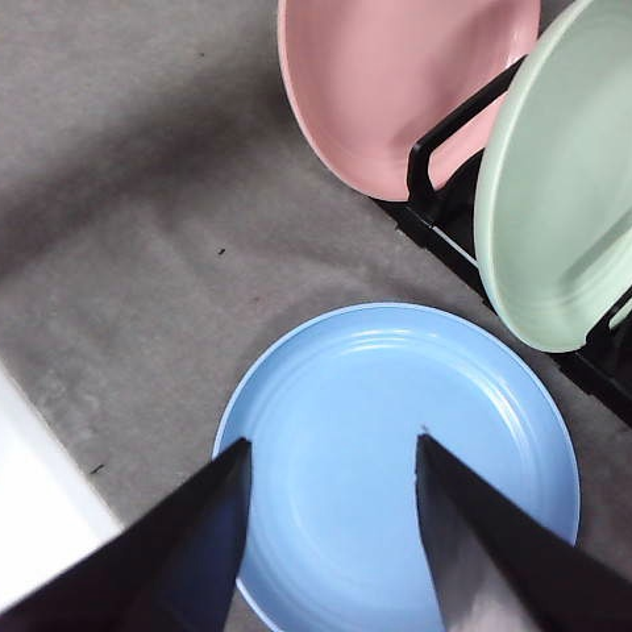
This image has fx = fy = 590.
Right now, the green plate located at (602, 152) is 0.287 m from the gripper tips.
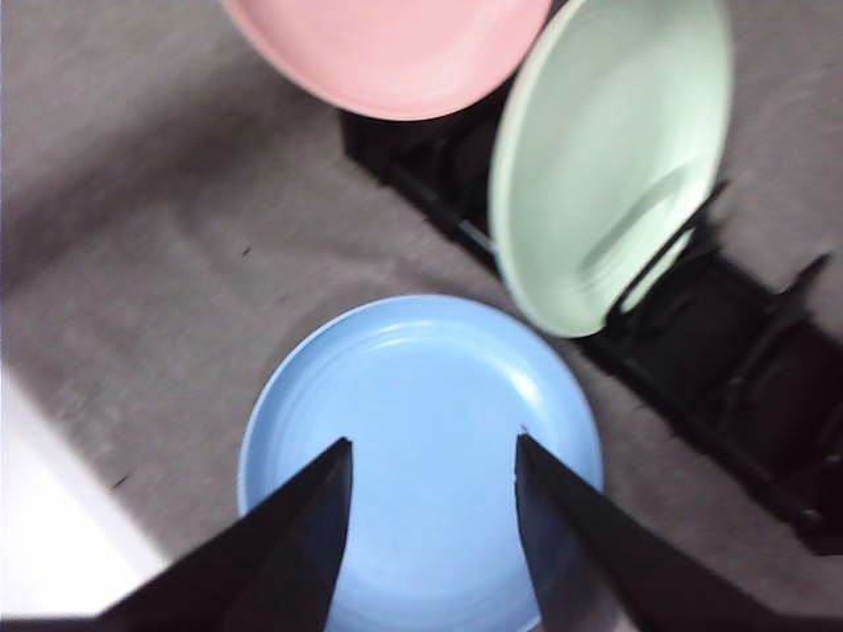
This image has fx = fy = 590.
Right now, the dish rack located at (727, 354) is 0.318 m from the gripper tips.
